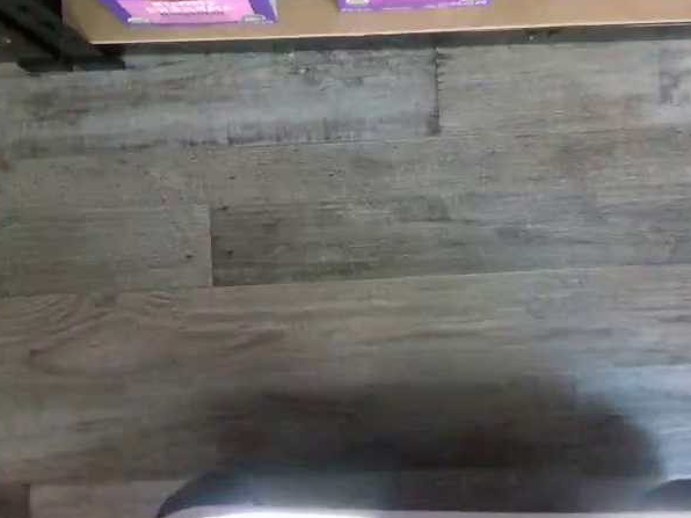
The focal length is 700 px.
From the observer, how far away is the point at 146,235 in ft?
2.387

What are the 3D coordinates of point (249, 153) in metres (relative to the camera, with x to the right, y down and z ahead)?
(-0.098, -0.108, 0.724)

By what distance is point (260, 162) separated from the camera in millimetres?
724

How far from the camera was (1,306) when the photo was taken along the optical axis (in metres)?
0.733

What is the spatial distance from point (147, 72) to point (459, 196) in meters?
0.345

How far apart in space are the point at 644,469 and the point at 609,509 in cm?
5.3

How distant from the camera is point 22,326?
732mm

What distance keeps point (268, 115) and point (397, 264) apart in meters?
0.203

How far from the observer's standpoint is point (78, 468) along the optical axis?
2.381 ft

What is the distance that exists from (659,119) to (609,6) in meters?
0.134

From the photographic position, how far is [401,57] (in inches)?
28.35

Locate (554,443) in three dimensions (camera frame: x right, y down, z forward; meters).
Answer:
(0.211, 0.186, 0.701)

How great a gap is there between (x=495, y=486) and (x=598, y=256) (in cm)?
25.5

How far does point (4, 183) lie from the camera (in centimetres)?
73.5

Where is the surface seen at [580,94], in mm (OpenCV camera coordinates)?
(237, -166, 712)

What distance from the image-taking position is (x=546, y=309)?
0.706 metres

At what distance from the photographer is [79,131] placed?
0.734m

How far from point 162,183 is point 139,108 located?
0.265 feet
